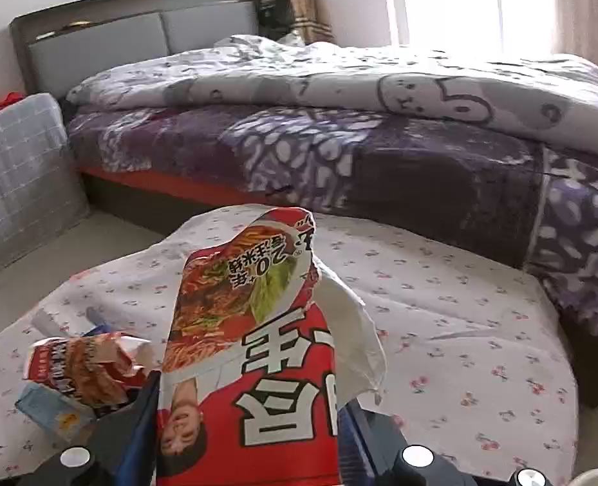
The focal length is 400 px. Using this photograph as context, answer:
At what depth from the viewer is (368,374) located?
0.363 ft

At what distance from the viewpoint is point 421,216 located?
524 mm

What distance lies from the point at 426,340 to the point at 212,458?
0.297 m

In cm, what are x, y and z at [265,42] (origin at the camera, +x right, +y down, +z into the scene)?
(-14.8, -108.1, 194.2)

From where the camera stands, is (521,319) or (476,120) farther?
(476,120)

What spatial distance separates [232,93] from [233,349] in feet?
3.046

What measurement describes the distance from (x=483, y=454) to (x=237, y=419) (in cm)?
24.3

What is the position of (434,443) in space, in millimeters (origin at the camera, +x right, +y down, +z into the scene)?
(104, 143, 253)

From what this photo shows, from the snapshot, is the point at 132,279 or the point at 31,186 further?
the point at 31,186

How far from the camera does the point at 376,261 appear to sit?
0.444m

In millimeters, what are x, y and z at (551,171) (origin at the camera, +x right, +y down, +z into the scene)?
(335, -101, 443)

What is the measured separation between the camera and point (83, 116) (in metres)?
1.381

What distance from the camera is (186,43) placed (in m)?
1.897

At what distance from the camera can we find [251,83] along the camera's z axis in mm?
885

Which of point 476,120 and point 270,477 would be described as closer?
point 270,477

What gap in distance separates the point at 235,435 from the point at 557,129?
609 millimetres

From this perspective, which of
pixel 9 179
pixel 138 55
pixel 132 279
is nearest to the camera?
pixel 132 279

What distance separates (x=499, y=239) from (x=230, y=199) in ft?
1.677

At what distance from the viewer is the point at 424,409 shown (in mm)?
281

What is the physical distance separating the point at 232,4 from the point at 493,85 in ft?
6.762

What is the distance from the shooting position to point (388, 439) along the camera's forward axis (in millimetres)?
84

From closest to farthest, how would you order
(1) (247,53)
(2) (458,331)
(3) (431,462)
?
1. (3) (431,462)
2. (2) (458,331)
3. (1) (247,53)

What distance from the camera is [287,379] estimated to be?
8.8 cm
